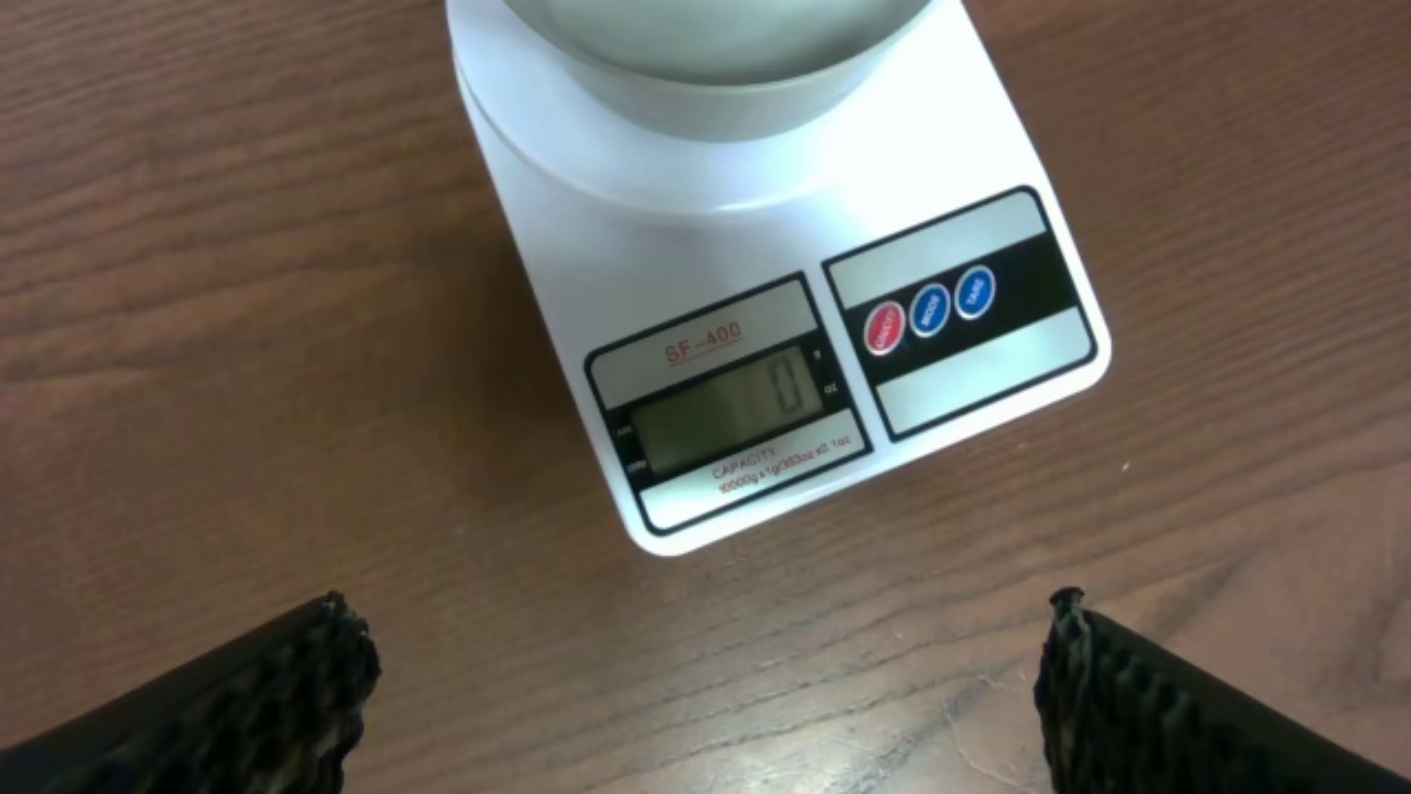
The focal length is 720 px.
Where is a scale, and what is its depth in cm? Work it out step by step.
Position in the image: (816, 296)
Edge pixels: (535, 290), (1007, 101)
Apparent size = sqrt((1007 - 535)^2 + (290 - 101)^2) = 508 px
True size: about 15.0 cm
Distance = focal length * true size / apparent size = 720 * 15.0 / 508 = 21.3 cm
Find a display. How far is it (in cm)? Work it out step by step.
Position in the image: (733, 409)
Edge pixels: (643, 444), (811, 377)
Apparent size = sqrt((811 - 643)^2 + (444 - 377)^2) = 181 px
True size: about 5.1 cm
Distance = focal length * true size / apparent size = 720 * 5.1 / 181 = 20.3 cm
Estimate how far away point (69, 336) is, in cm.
22.1
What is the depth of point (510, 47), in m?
0.195
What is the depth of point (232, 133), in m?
0.232
